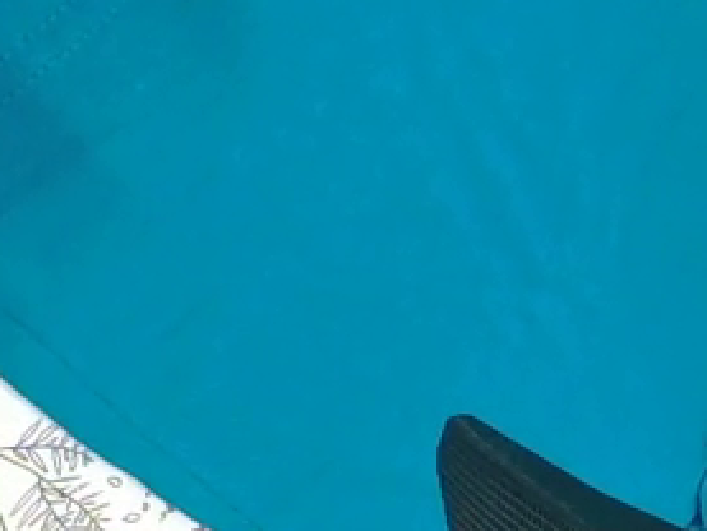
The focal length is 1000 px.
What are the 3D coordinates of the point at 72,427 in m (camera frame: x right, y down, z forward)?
(-0.061, 0.036, 0.212)

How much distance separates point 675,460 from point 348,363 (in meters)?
0.252

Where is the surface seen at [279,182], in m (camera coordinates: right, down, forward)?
(-0.016, -0.017, 0.212)

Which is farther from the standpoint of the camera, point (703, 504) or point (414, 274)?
point (703, 504)

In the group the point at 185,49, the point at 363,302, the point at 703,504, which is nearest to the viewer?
the point at 185,49

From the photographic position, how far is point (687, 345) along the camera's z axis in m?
0.396

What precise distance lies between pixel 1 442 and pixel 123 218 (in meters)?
0.057

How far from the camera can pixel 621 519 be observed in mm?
104

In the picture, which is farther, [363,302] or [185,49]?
[363,302]

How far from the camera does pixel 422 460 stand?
12.56 inches

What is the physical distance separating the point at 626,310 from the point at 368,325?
12.3cm

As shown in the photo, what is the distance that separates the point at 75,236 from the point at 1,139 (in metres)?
0.028

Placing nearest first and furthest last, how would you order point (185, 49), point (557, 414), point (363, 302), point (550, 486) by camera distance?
1. point (550, 486)
2. point (185, 49)
3. point (363, 302)
4. point (557, 414)

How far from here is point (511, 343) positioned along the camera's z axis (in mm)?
313

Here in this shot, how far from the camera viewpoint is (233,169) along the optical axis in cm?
20.2

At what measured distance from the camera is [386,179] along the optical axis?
0.768ft

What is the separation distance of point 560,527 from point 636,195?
0.221m

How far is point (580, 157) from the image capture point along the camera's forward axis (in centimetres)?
27.9

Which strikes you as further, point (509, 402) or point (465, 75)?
point (509, 402)

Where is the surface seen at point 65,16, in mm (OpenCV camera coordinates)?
(-46, -40, 158)

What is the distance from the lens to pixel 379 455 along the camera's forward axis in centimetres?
30.0

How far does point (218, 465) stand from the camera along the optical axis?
0.253 meters
